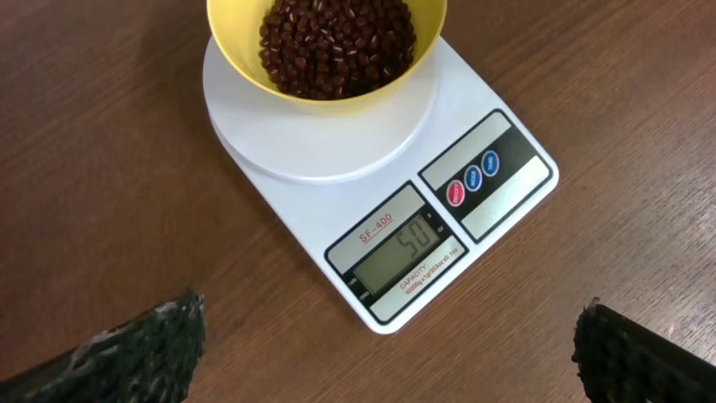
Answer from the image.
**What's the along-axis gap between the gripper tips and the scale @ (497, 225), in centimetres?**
13.7 cm

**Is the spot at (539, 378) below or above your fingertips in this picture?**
Below

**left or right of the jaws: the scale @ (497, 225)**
Right

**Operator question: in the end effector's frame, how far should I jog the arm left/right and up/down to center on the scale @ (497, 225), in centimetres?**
6.1 cm to the right, 6.0 cm down

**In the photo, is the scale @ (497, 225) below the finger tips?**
No

